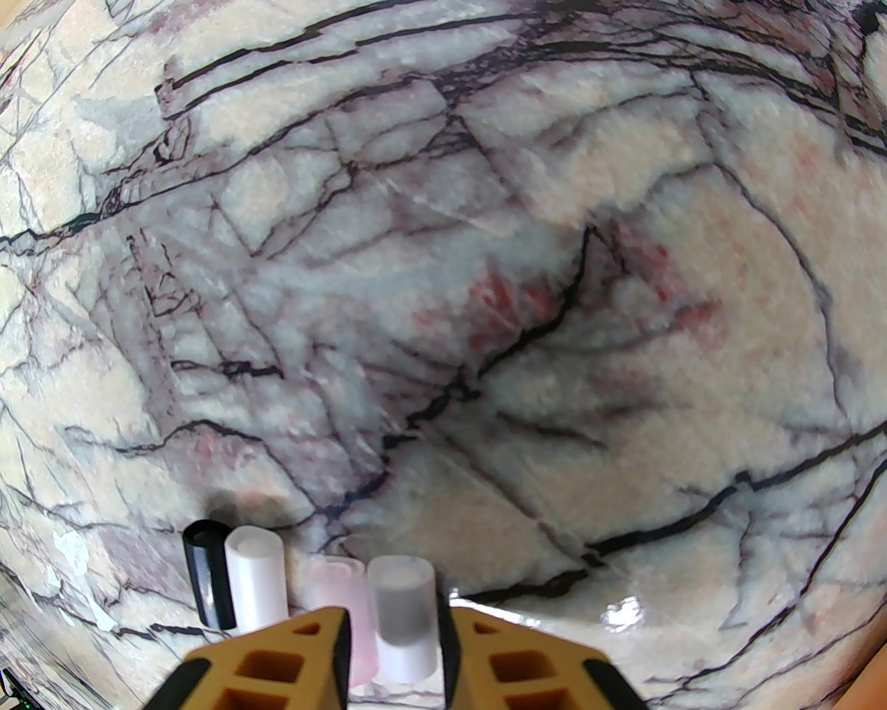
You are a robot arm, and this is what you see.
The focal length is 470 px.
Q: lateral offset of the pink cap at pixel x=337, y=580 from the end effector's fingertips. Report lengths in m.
0.017 meters left, more or less.
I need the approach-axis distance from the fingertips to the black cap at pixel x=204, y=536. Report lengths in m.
Still 0.019 meters.
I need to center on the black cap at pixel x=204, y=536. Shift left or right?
left
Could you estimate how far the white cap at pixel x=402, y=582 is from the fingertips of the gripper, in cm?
0.3 centimeters in a straight line.
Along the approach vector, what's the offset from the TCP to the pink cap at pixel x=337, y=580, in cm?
Close to 1.0 centimeters.
